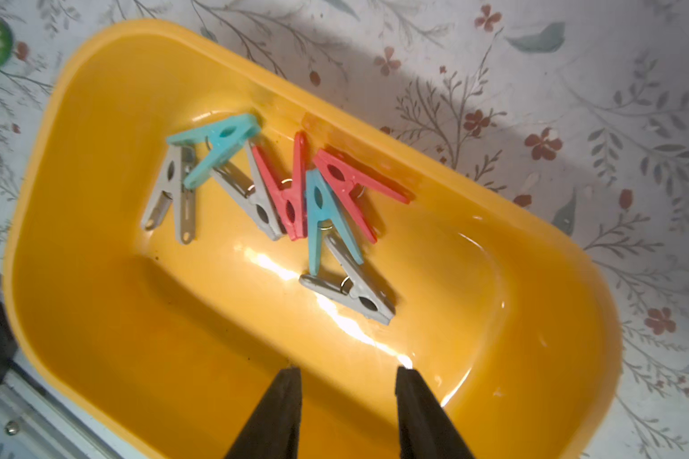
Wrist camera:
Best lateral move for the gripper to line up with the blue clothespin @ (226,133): left.
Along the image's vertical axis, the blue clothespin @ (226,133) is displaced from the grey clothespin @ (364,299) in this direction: up.
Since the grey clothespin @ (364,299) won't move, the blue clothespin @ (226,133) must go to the right in the image to meet it.
